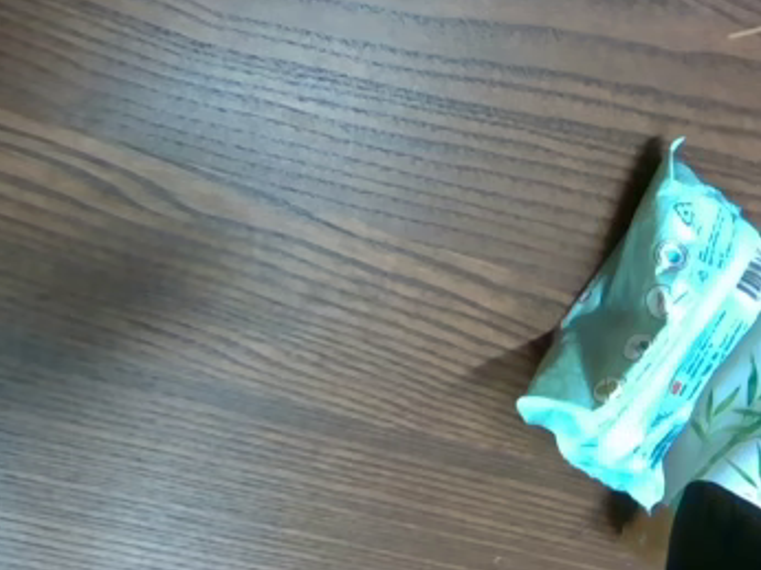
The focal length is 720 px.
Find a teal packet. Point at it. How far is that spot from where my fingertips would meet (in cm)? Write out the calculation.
Where the fingertips would meet: pixel (277, 521), depth ≈ 9.5 cm
Teal packet: pixel (689, 278), depth ≈ 26.1 cm
Forward = object depth − fingertip depth = 26.1 − 9.5 = 16.6 cm
Right of the fingertips ≈ 15.0 cm
Down from the fingertips ≈ -3.0 cm
Total distance = √(forward² + right² + down²) = √(16.6² + 15.0² + (-3.0)²) = 22.6 cm
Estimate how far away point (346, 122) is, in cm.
25.0
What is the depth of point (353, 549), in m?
0.292
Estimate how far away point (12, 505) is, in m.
0.255
